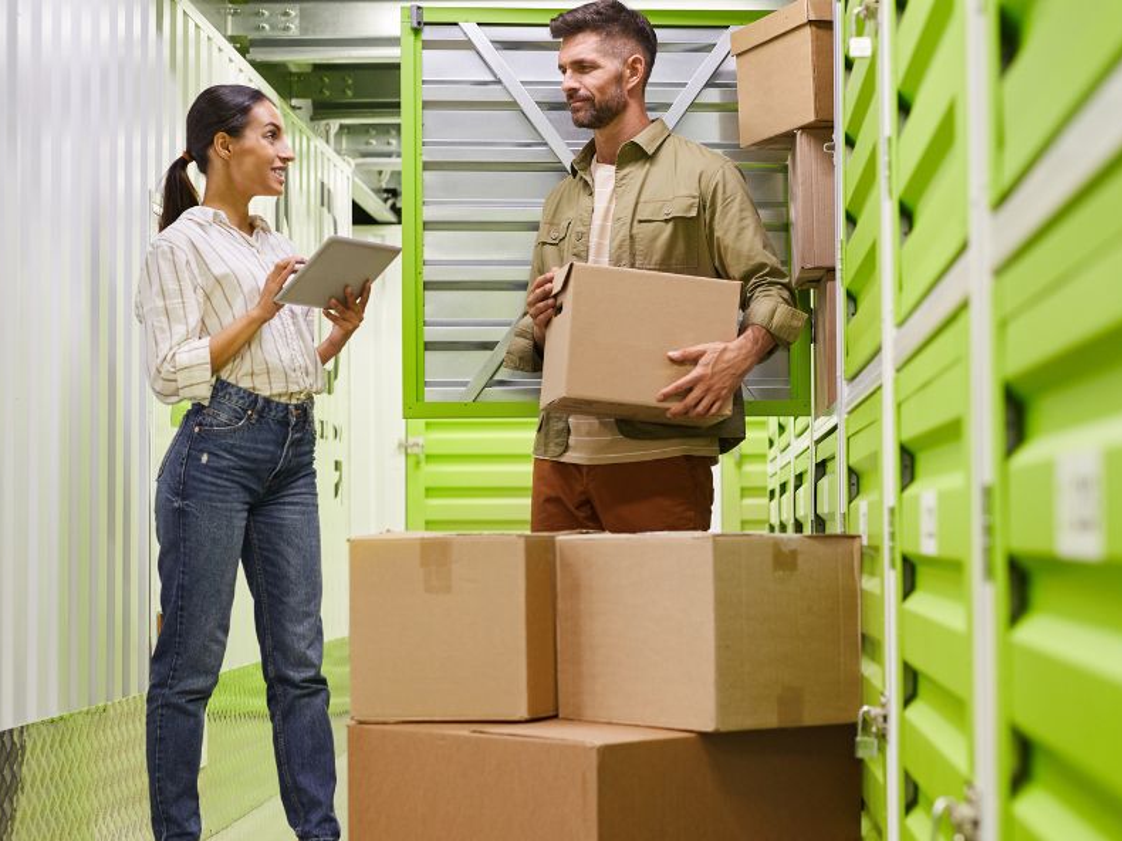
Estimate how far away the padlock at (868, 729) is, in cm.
204.3
